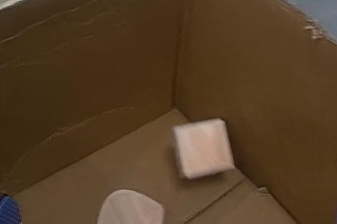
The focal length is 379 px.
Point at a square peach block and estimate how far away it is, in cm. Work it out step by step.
Position in the image: (203, 149)
Edge pixels: (175, 155), (230, 142)
Apparent span = sqrt((230 - 175)^2 + (155 - 142)^2) = 57 px
Real span ≈ 5.8 cm
Depth = focal length * real span / apparent span = 379 * 5.8 / 57 = 38.6 cm
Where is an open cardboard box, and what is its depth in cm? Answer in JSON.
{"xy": [334, 68], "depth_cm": 26.2}
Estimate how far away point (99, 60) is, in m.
0.35
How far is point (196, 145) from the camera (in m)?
0.38
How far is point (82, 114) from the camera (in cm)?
38.2
